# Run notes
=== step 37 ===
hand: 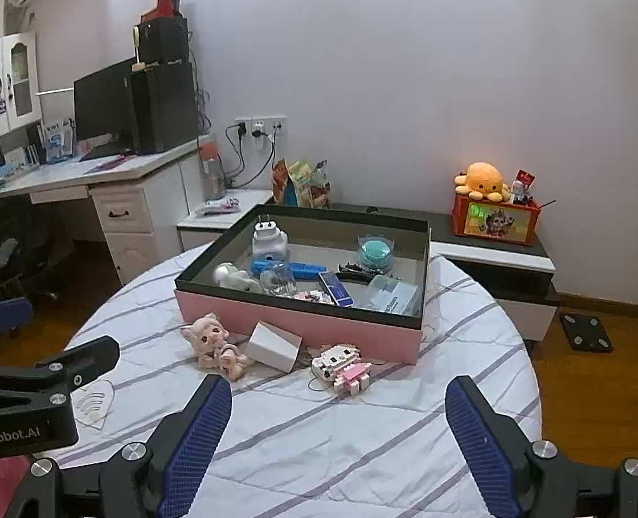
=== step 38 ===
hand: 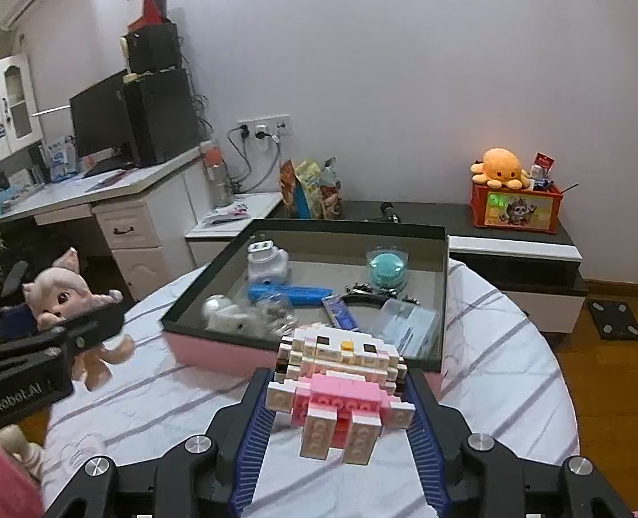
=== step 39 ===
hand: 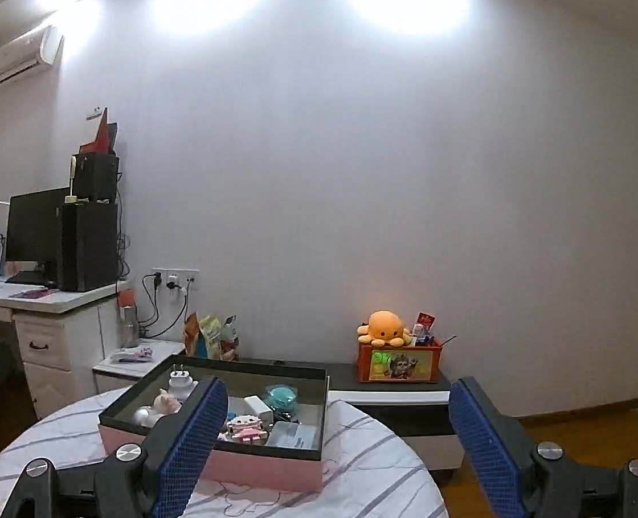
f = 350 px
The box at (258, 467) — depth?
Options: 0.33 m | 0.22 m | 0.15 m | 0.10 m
0.33 m
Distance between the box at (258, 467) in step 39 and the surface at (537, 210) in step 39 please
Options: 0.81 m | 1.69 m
1.69 m
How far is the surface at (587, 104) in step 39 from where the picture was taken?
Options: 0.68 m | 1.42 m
1.42 m
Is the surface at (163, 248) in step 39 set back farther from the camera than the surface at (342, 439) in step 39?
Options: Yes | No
Yes
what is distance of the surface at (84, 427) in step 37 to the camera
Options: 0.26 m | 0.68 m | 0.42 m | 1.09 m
0.26 m
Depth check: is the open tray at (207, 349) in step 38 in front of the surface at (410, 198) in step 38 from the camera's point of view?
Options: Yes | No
Yes
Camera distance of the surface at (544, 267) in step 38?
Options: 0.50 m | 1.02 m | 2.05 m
1.02 m
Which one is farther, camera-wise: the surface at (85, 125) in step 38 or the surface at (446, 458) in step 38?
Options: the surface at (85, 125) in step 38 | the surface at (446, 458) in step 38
the surface at (85, 125) in step 38
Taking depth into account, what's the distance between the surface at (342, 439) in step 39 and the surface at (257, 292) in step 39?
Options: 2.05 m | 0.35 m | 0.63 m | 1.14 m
1.14 m
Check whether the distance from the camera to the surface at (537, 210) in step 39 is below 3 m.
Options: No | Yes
Yes
